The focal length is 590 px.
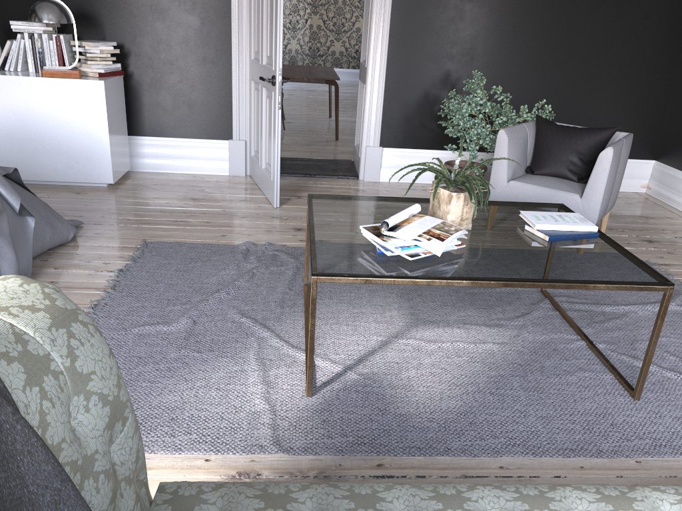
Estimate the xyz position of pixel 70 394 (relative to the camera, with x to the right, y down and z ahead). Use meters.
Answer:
(-0.47, 0.22, 1.03)

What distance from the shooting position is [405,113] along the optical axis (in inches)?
220

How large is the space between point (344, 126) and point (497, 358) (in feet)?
20.6

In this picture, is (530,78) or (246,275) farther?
(530,78)

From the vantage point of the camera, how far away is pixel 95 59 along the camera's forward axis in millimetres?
4871

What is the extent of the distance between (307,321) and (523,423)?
1158mm

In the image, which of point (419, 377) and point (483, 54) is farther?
point (483, 54)

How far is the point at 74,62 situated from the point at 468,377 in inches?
159

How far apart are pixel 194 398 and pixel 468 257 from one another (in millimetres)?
1273

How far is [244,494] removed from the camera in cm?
136

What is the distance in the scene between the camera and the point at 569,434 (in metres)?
2.32

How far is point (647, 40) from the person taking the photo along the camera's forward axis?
5.46 metres

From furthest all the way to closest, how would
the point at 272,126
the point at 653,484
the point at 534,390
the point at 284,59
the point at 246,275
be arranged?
the point at 284,59 > the point at 272,126 > the point at 246,275 > the point at 534,390 > the point at 653,484

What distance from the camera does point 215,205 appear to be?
15.7ft

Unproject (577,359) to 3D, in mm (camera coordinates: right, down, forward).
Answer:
(1146, 447, 2858)

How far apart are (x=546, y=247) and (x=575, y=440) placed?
2.78 ft

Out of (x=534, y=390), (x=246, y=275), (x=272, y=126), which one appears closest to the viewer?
(x=534, y=390)

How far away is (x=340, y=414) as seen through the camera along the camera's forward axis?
2352mm

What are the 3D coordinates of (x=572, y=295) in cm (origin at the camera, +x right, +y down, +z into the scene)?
(139, 17, 355)

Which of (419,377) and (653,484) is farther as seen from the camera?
(419,377)

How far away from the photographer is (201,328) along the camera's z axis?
2.92 meters

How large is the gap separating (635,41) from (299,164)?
3.38m

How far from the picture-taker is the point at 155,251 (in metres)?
3.79
